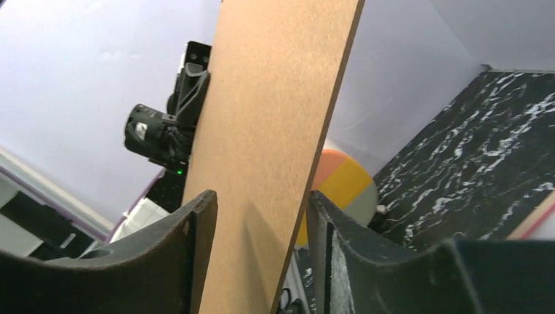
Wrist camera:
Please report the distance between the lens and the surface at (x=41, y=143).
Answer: 79.1 cm.
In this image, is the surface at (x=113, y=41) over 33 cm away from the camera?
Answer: Yes.
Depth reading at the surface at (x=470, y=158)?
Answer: 64.4 cm.
